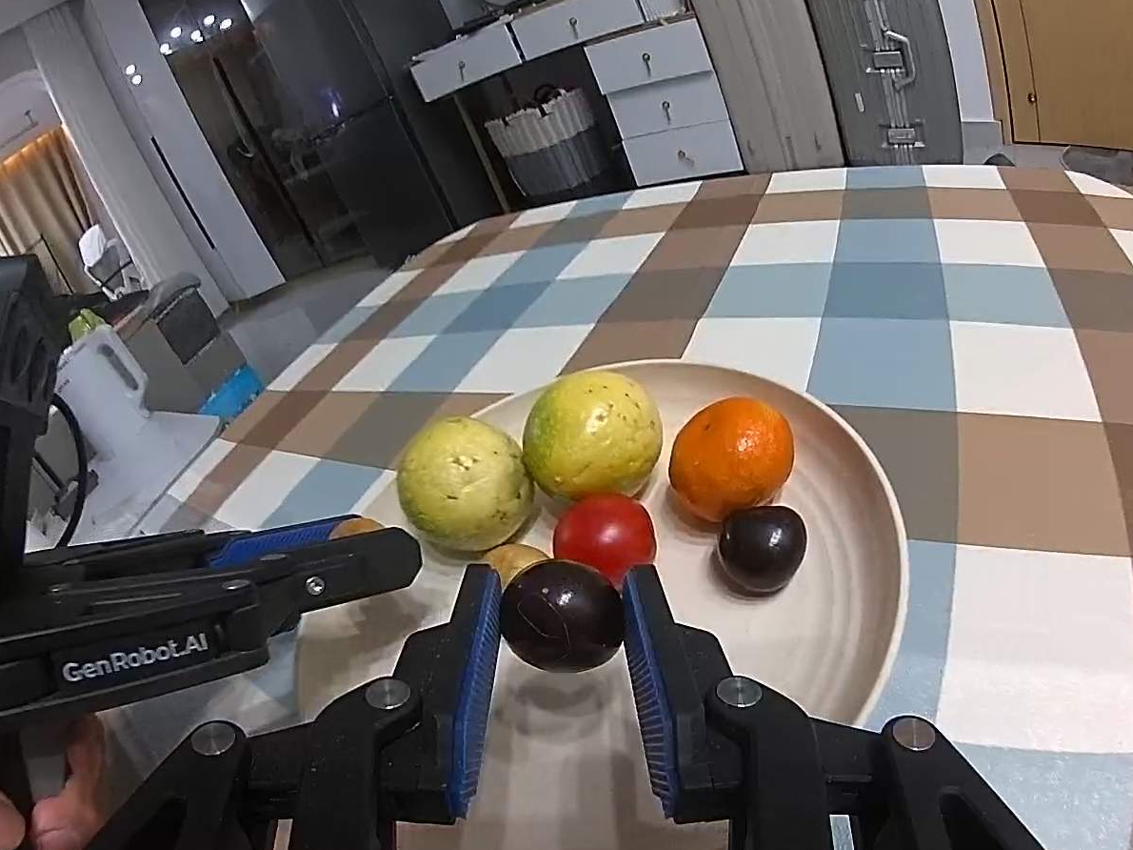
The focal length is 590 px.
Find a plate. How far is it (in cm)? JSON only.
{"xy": [844, 618], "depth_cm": 15.0}
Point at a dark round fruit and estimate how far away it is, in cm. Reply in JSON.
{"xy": [563, 616], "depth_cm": 12.0}
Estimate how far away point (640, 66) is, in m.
1.541
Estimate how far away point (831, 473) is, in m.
0.179
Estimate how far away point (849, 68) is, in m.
1.187
